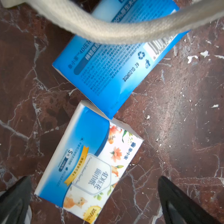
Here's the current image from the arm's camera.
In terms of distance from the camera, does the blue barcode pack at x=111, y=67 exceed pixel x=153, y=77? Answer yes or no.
No.
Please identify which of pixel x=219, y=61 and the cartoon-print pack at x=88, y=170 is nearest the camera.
the cartoon-print pack at x=88, y=170
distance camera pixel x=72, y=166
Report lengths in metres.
Maybe 0.150 metres.
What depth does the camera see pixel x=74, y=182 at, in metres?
0.155 metres or so.
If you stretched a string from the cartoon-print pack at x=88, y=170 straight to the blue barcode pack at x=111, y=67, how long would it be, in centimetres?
Best guess: 11.7 centimetres.
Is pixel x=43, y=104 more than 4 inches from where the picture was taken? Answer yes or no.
Yes.
